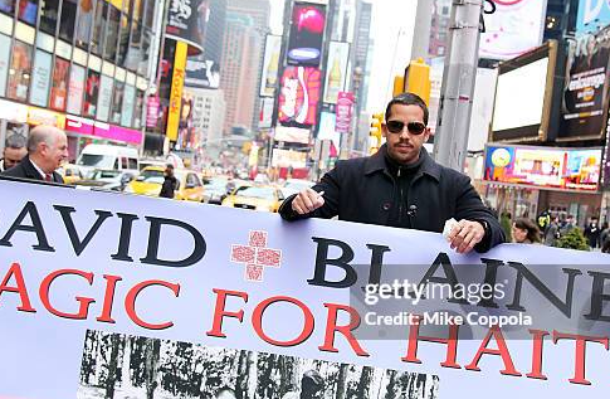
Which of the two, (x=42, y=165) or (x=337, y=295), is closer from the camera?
(x=337, y=295)

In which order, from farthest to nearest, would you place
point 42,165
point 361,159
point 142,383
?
point 42,165 > point 361,159 > point 142,383

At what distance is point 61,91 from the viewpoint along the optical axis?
4855 centimetres

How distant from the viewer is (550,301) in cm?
365

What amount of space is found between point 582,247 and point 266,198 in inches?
403

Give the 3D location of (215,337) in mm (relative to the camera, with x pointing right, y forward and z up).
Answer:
(-342, 3576, -530)

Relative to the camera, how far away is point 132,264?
3.68 metres

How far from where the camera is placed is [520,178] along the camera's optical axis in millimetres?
60607

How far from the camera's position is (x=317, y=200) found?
12.1ft

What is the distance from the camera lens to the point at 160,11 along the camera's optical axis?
69.2 meters

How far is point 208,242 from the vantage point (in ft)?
12.2

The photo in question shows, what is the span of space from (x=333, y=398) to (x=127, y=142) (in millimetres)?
60694

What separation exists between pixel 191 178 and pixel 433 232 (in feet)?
80.7

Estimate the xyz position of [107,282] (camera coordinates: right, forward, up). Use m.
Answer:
(-0.78, 3.67, -0.33)

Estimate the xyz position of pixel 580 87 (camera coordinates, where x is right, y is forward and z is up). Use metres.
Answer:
(16.20, 55.83, 6.58)

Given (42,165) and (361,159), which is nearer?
(361,159)

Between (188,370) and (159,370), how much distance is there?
0.36 feet

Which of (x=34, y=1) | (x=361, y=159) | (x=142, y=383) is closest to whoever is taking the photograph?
(x=142, y=383)

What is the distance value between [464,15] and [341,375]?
6226 mm

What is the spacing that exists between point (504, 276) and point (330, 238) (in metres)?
0.70

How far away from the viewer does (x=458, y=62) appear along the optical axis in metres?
9.10

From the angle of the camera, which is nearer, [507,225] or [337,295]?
[337,295]

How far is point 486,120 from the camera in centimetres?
7944
